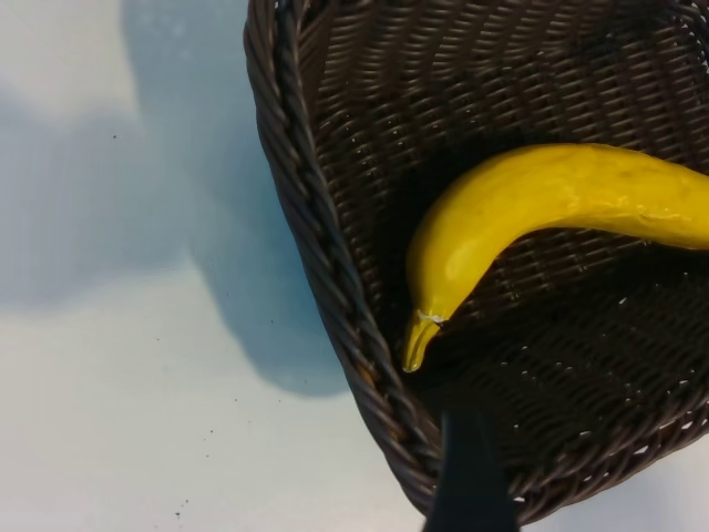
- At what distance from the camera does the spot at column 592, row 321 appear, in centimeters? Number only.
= 30.5
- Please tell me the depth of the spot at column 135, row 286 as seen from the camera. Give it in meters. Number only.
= 0.275
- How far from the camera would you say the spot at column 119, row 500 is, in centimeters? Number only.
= 26.1
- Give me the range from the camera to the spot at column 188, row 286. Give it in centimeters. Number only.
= 28.3
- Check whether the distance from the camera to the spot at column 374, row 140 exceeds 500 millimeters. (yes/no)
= No.
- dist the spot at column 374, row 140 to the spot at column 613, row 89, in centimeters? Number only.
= 15.3
